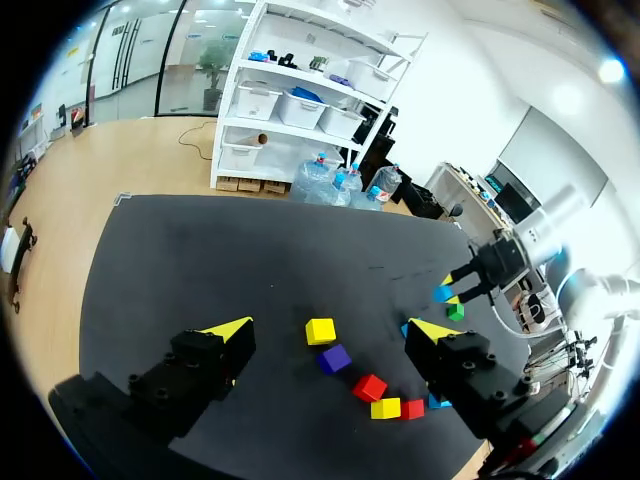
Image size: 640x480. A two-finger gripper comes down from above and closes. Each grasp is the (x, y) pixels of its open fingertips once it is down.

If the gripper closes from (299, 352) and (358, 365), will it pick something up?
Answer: Yes

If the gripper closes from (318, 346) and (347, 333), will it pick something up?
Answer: No

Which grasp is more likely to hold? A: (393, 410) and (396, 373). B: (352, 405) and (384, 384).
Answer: B

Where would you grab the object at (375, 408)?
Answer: [[370, 373], [383, 423]]

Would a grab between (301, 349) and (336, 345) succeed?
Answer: No

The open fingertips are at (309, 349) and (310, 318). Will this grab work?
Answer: Yes

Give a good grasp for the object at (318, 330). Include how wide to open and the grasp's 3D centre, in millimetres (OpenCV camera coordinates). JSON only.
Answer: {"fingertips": [[293, 337], [339, 332]], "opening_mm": 70, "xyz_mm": [-16, 127, 275]}

